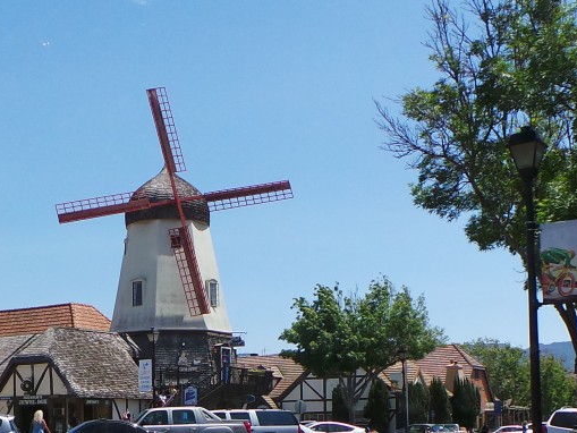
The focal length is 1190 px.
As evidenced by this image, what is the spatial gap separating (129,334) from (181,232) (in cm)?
574

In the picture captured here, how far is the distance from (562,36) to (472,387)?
184 feet

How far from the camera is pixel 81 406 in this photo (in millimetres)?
50693

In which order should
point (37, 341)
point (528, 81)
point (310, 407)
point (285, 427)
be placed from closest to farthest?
point (528, 81), point (285, 427), point (37, 341), point (310, 407)

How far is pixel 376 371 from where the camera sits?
61891 millimetres

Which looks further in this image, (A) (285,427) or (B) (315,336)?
(B) (315,336)

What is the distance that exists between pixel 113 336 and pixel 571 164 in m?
38.6

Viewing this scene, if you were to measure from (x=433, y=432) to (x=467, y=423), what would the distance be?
1539cm

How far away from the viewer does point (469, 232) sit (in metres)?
25.0

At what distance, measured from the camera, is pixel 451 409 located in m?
72.6

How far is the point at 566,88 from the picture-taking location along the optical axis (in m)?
21.1

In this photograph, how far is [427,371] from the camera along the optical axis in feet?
256

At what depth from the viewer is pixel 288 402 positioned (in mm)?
70817

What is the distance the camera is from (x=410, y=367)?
76.0 meters

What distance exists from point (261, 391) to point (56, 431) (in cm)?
1165

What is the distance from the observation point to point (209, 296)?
60986 millimetres

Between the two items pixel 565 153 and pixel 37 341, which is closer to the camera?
pixel 565 153

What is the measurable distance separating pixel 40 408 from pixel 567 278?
3938cm

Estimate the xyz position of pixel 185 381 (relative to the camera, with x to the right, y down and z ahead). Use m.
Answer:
(-4.95, 7.91, 57.18)

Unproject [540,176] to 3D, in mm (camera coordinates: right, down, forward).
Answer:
(4852, -776, 22917)

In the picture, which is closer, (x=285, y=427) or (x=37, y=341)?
(x=285, y=427)

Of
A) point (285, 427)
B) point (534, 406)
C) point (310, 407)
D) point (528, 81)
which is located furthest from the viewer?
point (310, 407)

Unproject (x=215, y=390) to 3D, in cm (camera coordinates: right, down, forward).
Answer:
(-343, 822, 5632)
